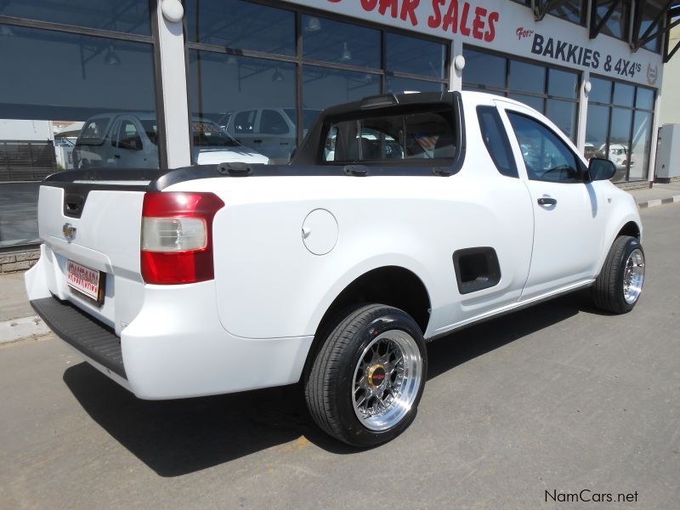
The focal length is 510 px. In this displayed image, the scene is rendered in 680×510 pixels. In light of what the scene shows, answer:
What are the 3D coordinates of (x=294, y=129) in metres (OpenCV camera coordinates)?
(-0.77, -2.13, 8.70)

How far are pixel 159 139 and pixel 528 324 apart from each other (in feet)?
17.4

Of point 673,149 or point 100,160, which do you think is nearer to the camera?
point 100,160

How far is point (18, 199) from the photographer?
632cm

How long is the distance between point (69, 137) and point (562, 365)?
6.52m

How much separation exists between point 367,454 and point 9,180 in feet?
19.7

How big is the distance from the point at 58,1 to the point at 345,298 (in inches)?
232

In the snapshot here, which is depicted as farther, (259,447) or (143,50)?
(143,50)

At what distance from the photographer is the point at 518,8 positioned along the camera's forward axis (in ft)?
38.9

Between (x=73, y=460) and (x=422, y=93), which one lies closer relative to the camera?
(x=73, y=460)

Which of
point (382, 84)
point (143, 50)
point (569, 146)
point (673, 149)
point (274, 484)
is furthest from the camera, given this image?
point (673, 149)

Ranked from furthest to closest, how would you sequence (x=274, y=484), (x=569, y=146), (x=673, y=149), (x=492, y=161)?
(x=673, y=149), (x=569, y=146), (x=492, y=161), (x=274, y=484)

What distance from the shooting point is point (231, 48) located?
25.0ft

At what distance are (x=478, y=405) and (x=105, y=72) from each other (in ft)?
21.4

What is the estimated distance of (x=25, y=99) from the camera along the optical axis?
21.5ft

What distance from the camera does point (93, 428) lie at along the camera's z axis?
2770 mm

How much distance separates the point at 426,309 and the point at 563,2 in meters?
12.4

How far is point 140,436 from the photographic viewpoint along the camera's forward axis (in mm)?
2686

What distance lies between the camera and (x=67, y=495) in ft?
7.20

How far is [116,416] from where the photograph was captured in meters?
2.91

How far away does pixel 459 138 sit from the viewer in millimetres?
3107

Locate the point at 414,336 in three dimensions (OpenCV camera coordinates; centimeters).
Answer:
(38, 42, 264)

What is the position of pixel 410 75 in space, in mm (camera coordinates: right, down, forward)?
(1377, -3531, 10055)
